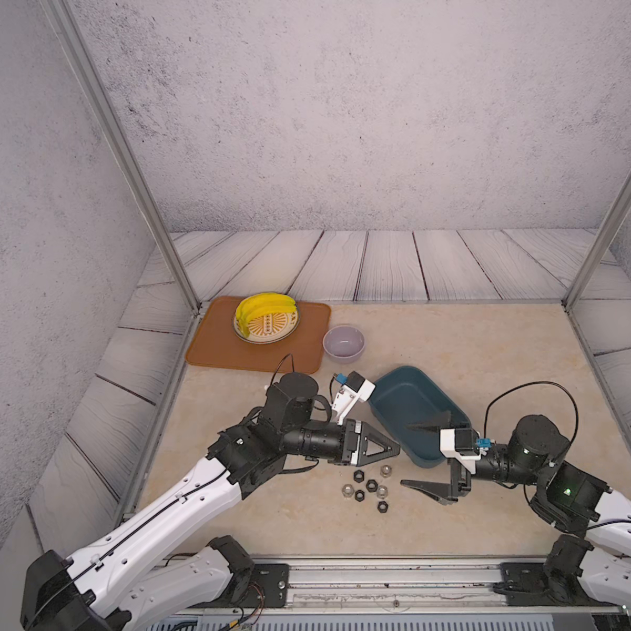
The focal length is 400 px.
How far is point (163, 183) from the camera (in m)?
0.97
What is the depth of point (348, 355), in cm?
102.7
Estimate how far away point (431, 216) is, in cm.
104.5
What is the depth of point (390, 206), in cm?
102.5
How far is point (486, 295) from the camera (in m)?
1.26
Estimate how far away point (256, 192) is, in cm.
99.2
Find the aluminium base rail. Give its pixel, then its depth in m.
(461, 582), 0.761 m
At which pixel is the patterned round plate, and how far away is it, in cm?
(271, 329), 115.9 cm
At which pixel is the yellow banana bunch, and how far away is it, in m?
(253, 305), 1.151 m
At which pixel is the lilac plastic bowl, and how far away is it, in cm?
(343, 343), 109.3 cm
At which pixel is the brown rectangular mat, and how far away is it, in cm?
(215, 339), 113.8 cm
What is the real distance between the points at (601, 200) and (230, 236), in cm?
97.5
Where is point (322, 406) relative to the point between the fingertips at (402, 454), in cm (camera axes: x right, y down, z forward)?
-11.9, -9.1, -7.8
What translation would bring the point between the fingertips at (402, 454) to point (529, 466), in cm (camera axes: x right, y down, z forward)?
16.8, -0.7, -7.8
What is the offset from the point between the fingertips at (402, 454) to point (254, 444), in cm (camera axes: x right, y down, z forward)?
-21.1, -4.0, -8.7
